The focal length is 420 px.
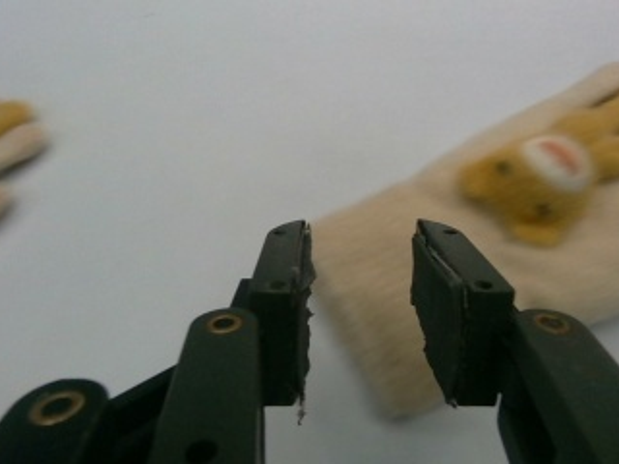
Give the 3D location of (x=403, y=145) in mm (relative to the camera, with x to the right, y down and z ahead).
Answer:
(43, -40, 192)

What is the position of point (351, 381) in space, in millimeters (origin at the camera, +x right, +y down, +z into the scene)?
(14, 49, 136)

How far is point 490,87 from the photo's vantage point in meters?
0.210

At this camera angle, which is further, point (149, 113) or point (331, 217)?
point (149, 113)

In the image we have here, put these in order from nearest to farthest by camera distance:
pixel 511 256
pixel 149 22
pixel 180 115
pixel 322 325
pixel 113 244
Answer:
pixel 511 256
pixel 322 325
pixel 113 244
pixel 180 115
pixel 149 22

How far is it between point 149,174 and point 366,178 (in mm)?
101

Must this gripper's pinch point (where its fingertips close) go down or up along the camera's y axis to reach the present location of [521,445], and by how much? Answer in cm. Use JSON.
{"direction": "down", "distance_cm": 2.6}

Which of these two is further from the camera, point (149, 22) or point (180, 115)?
point (149, 22)

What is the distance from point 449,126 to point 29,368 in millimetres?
197

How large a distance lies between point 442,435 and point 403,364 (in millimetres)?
25

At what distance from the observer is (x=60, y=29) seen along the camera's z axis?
0.286 meters

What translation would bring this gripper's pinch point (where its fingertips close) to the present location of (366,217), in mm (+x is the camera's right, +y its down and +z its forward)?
(7, -12, 37)

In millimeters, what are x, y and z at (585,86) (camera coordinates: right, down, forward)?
(123, -65, 182)

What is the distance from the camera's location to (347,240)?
144mm

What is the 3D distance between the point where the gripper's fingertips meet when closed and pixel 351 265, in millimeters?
22

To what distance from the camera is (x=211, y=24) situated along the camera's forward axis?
27.4 cm

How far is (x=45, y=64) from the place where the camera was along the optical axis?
26.3 cm

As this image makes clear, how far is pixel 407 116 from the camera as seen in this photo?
7.99 inches

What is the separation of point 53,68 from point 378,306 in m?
0.255

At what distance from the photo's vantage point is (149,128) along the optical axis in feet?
0.718

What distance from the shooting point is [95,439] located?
5.4 cm

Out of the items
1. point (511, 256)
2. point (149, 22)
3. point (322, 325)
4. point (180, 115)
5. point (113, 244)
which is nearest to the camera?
point (511, 256)

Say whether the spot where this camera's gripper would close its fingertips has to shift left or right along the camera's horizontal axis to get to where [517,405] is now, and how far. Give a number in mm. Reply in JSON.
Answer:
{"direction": "right", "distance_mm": 20}

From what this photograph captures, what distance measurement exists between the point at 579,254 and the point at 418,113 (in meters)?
0.103

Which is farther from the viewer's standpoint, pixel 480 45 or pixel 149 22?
pixel 149 22

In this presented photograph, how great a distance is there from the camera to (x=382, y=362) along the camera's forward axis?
125 mm

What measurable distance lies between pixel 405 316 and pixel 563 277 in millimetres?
48
